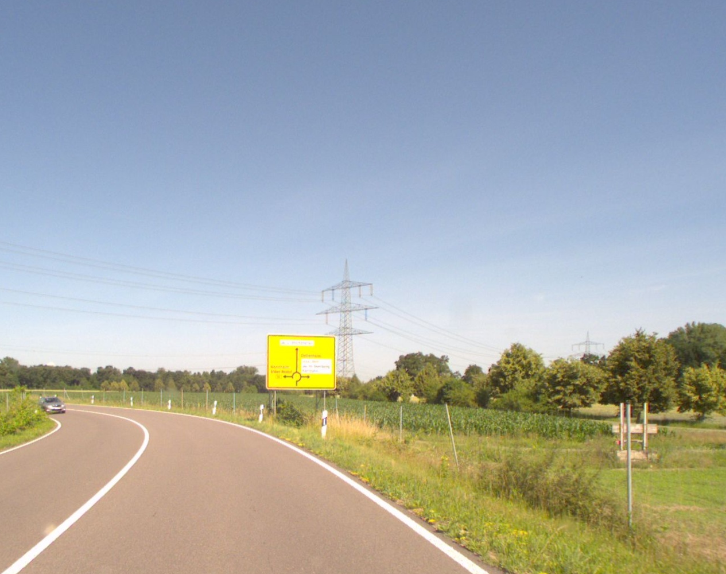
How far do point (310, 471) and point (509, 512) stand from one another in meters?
4.28

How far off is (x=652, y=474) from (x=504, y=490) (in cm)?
1343

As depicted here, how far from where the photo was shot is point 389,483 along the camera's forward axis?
29.6 feet

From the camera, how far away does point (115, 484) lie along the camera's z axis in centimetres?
854

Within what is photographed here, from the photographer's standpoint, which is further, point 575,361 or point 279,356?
point 575,361

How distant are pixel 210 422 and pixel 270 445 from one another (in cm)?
1284

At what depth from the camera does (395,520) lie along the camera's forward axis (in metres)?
6.52

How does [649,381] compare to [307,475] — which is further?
[649,381]

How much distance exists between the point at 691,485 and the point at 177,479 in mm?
15827

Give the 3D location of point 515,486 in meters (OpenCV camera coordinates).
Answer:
(2.33, 3.12, 9.18)

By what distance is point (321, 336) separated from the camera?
2750cm

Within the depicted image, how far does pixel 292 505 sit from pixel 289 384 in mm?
19478

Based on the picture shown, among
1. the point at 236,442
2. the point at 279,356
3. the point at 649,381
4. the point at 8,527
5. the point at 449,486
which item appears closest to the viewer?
the point at 8,527

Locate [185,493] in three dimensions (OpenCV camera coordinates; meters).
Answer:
(-2.73, 3.09, 7.90)

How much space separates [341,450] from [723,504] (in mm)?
9528

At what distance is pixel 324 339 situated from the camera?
2755 cm

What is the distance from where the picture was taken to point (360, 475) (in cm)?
989

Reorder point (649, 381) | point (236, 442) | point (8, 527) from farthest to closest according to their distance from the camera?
point (649, 381) → point (236, 442) → point (8, 527)

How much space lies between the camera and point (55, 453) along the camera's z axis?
13.9 m

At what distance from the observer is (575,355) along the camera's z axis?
180 ft

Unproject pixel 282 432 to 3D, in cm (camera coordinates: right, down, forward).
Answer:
(-291, 506, 1936)

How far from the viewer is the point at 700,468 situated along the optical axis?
21.8m

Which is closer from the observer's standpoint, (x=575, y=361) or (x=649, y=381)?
(x=649, y=381)
